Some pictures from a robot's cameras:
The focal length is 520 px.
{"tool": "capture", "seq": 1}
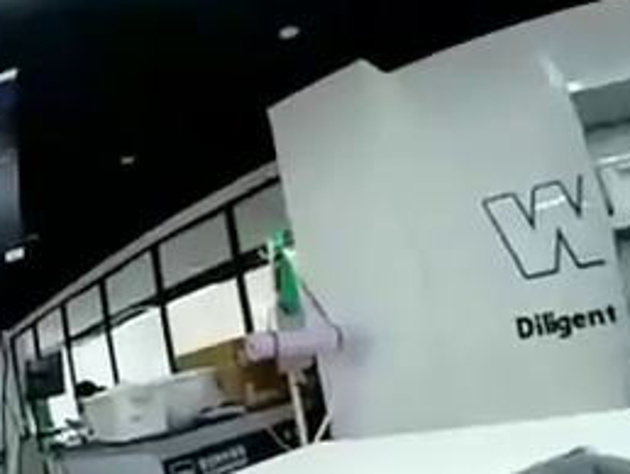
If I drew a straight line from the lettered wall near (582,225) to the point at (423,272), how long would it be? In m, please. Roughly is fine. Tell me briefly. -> Approximately 0.9m.
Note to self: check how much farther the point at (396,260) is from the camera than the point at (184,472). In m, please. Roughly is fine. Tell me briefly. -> 0.7m.
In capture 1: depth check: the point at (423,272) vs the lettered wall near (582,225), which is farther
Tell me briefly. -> the point at (423,272)
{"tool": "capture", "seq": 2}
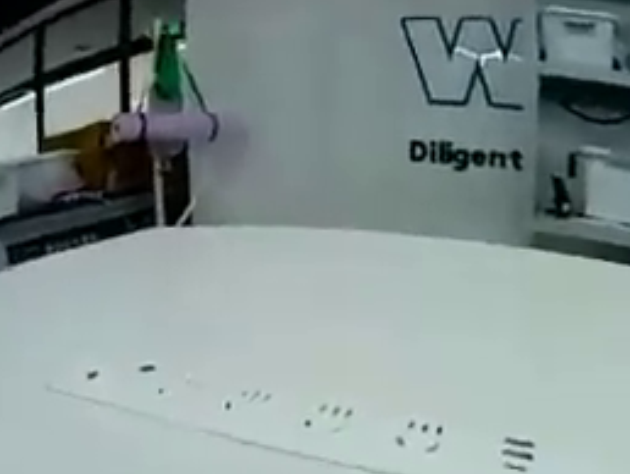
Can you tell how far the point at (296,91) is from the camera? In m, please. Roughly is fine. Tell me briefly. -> Roughly 2.6m.
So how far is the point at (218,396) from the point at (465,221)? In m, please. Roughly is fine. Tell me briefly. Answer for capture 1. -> approx 1.6m
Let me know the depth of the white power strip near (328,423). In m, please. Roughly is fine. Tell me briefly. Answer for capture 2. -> 0.2m, roughly.
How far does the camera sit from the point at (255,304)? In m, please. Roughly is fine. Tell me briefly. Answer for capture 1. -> 4.0m or so.
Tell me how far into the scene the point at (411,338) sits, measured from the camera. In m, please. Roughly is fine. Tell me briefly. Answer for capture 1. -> The camera is 2.7m from the point at (411,338).
